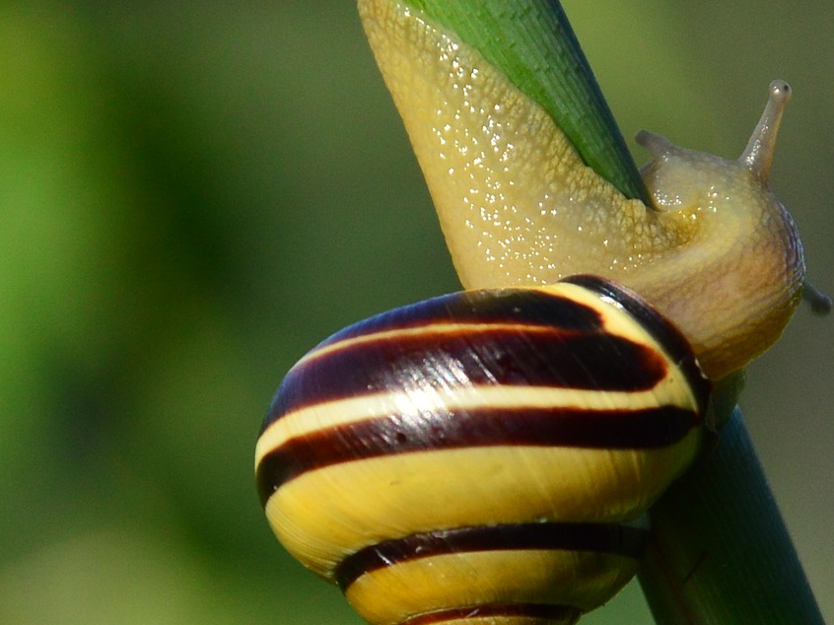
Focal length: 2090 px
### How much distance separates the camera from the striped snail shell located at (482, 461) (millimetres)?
97

